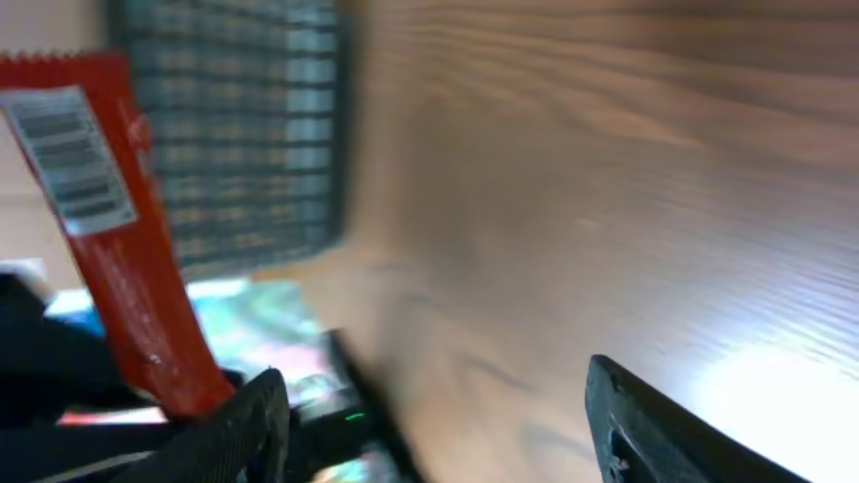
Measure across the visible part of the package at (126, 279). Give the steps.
Physical span: about 10.3 cm
Edge pixels: (53, 56), (170, 413)
Apparent span = sqrt((170 - 53)^2 + (413 - 56)^2) = 376 px
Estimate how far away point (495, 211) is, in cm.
32.8
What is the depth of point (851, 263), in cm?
15.3
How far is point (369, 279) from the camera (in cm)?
56.5
